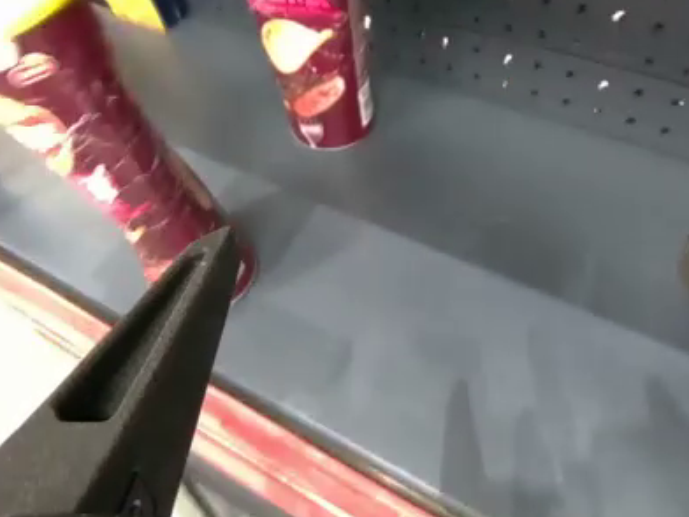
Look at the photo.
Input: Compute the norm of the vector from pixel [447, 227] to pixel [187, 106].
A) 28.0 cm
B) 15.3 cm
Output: A
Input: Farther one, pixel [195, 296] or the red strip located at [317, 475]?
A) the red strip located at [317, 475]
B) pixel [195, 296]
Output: A
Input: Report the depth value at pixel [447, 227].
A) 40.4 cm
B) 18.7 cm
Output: A
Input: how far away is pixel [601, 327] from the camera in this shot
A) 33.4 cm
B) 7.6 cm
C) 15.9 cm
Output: A
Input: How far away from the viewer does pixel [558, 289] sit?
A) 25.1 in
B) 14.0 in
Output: B
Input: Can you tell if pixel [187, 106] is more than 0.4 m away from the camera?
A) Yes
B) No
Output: A
